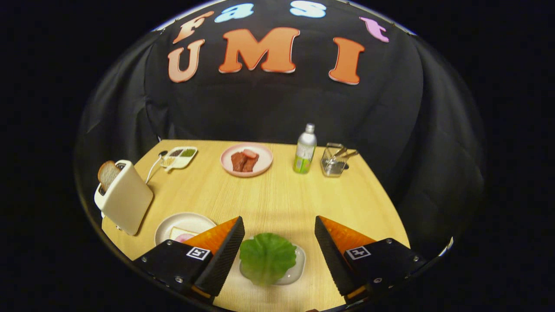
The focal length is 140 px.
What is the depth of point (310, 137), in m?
0.435
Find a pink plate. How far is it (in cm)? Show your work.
Position in the image: (259, 148)
Opposite edges: (220, 159), (272, 159)
Size in pixels = 272 - 220 = 52 px
Actual size ≈ 21.1 cm
Distance from the camera = focal length × actual size / size in pixels = 140 × 21.1 / 52 = 56.8 cm
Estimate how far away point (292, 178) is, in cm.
48.4
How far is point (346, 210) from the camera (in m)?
0.365
